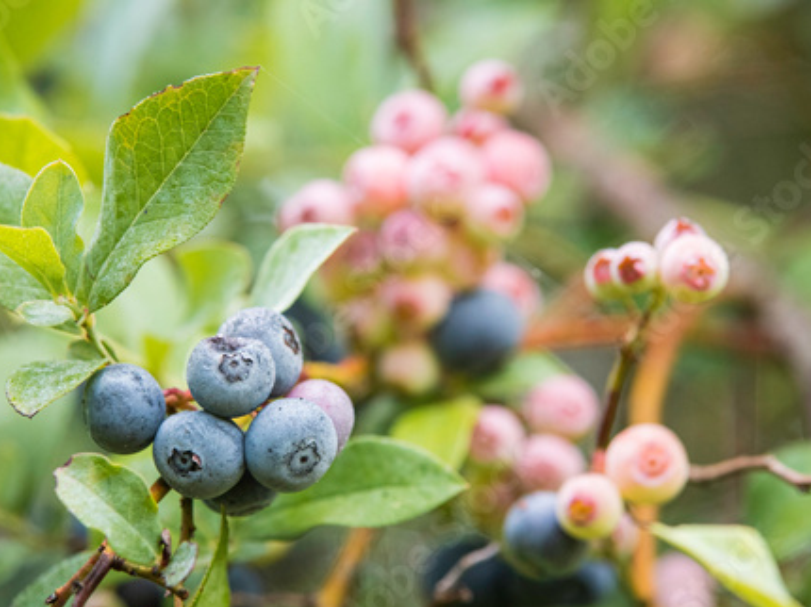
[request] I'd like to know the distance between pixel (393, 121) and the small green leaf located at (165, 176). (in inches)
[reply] 4.1
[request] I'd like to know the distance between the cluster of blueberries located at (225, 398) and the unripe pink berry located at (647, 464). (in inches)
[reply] 2.9
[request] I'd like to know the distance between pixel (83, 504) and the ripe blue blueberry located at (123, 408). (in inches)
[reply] 0.6
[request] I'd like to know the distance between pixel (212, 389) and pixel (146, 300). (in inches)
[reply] 3.5
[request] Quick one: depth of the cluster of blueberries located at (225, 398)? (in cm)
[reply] 20.4
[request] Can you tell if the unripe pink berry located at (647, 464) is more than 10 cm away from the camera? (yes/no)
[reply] Yes
